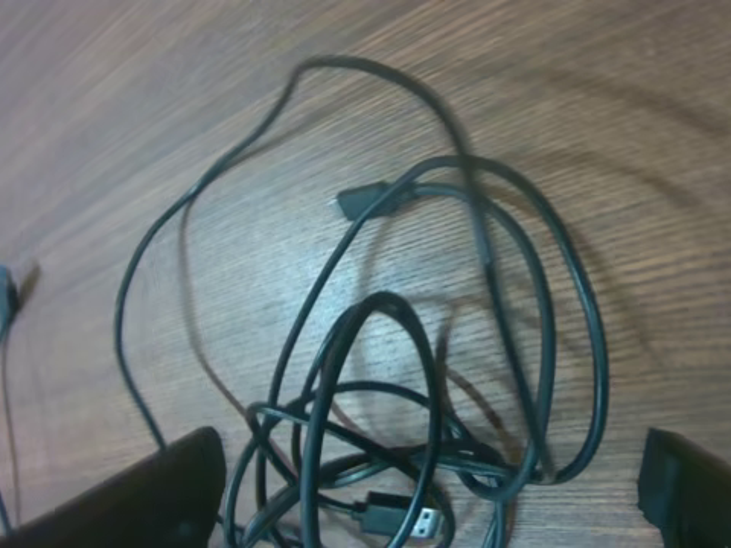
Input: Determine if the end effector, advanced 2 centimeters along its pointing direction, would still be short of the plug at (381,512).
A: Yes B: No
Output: A
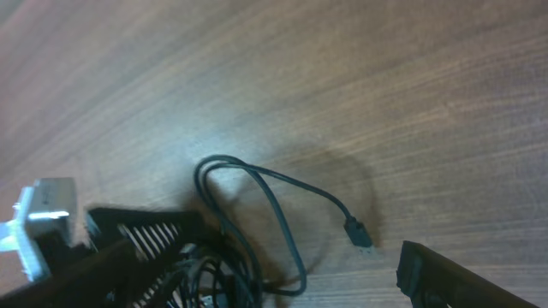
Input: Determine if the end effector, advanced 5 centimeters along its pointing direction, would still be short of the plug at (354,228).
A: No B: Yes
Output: B
